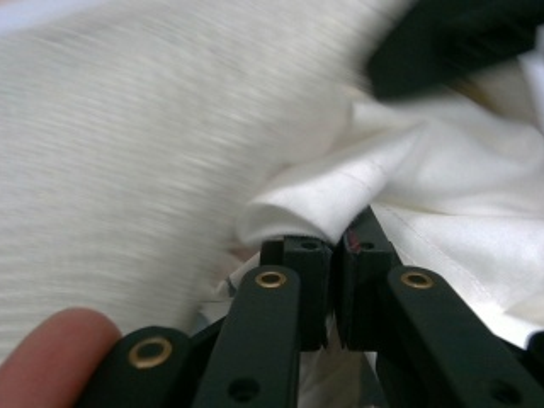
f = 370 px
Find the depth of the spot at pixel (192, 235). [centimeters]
approximately 20.6 cm
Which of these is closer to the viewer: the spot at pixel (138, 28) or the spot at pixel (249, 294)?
the spot at pixel (249, 294)
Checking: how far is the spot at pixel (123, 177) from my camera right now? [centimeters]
approximately 21.9 cm
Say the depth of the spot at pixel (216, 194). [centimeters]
approximately 21.7 cm
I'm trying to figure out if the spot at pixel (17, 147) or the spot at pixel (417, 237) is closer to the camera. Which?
the spot at pixel (417, 237)
